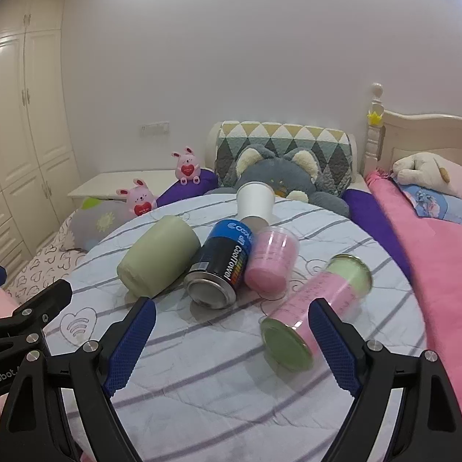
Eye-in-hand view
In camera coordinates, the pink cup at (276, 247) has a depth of 26.3 cm.
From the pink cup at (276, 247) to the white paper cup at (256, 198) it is 12.8 cm.
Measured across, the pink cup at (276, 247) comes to 5.3 cm.
